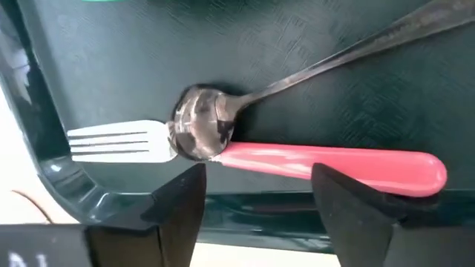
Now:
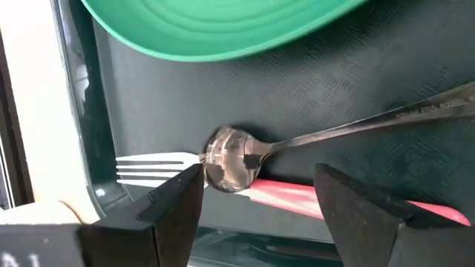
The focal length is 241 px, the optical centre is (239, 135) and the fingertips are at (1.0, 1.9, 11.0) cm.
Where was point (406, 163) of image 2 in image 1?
[362, 100]
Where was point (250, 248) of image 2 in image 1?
[231, 213]
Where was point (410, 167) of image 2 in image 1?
[365, 104]
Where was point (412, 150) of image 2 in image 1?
[367, 85]
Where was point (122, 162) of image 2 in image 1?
[74, 136]
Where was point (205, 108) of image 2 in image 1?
[156, 67]
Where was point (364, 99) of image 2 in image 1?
[317, 36]
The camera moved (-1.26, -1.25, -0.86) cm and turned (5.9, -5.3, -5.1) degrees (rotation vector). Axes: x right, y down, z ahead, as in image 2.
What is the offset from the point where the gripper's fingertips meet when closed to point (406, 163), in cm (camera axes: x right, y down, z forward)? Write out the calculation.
In image 1: (362, 100)
Lens distortion: small
Corrected for the turn = (362, 100) rotated by (-5.9, 5.3, 5.1) degrees = (392, 136)
Parallax in y = 136 − 163 = -27 px
Pixels from centre = 136 − 135 = 1 px
Depth = (focal length × move down − pixels from centre × move ahead) / parallax = (241 × (-1.25) − 1 × (-0.86)) / (-27) = (-301.25 − (-0.86)) / (-27) = -300.39 / (-27) = 11.1 cm
Right of the camera = (x − centre x) × depth / focal length = (406 − 239) × 11.1 / 241 = 7.7 cm
Down from the camera = (y − centre y) × depth / focal length = (163 − 135) × 11.1 / 241 = 1.3 cm
From the fingertips = (right, down, depth) − fingertips = (7.7, 1.3, 11.1) − (1.0, 1.9, 11.0) = (6.7, -0.6, 0.1) cm
Is that point where the fingertips would close? no
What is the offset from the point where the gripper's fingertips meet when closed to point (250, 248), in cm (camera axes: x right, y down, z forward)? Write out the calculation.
In image 1: (231, 213)
Lens distortion: small
Corrected for the turn = (231, 213) rotated by (-5.9, 5.3, 5.1) degrees = (245, 241)
Parallax in y = 241 − 248 = -7 px, too small to triangulate
Estimated depth ≈ 14.9 cm
Right of the camera = (x − centre x) × depth / focal length = (250 − 239) × 14.9 / 241 = 0.7 cm
Down from the camera = (y − centre y) × depth / focal length = (248 − 135) × 14.9 / 241 = 7.0 cm
From the fingertips = (right, down, depth) − fingertips = (0.7, 7.0, 14.9) − (1.0, 1.9, 11.0) = (-0.3, 5.1, 3.9) cm
Is that point where the fingertips would close? no
